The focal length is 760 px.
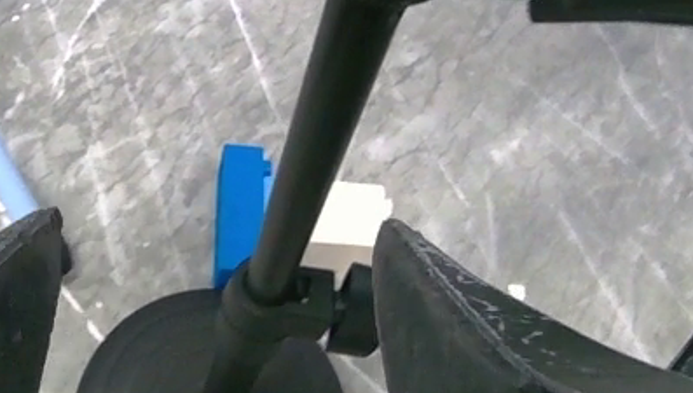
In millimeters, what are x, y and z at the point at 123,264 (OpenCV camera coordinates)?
(-105, 32, 346)

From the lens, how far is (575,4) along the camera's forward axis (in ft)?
0.764

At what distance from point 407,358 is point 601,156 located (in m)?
0.358

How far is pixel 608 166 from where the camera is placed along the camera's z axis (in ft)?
1.469

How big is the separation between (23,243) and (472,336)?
0.237 ft

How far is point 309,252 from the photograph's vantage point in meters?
0.358

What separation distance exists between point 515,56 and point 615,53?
6.9cm

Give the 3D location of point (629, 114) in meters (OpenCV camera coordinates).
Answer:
(0.167, -0.050, 0.473)

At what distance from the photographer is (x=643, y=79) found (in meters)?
0.491

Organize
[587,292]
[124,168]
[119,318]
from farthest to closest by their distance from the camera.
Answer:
[587,292], [124,168], [119,318]

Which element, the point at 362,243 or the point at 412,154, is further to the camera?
the point at 412,154

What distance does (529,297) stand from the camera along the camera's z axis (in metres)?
0.393

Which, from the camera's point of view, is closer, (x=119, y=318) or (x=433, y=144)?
(x=119, y=318)

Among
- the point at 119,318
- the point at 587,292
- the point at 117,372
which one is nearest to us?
the point at 117,372

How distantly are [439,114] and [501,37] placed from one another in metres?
0.081

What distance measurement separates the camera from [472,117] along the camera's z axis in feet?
1.447

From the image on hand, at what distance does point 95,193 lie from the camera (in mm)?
359

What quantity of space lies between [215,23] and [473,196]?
0.575 feet

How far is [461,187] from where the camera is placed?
415 mm

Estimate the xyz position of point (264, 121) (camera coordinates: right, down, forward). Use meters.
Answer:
(-0.045, -0.041, 0.405)

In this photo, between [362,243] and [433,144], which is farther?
[433,144]

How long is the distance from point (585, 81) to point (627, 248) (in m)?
0.112

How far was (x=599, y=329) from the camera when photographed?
39.4cm
